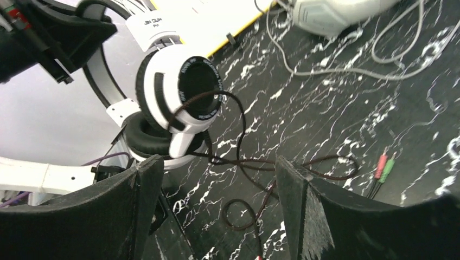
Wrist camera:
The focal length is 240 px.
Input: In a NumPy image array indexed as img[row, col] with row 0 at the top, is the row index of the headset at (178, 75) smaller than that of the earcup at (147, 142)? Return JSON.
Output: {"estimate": "yes"}
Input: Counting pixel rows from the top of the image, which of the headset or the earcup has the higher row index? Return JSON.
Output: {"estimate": "the earcup"}
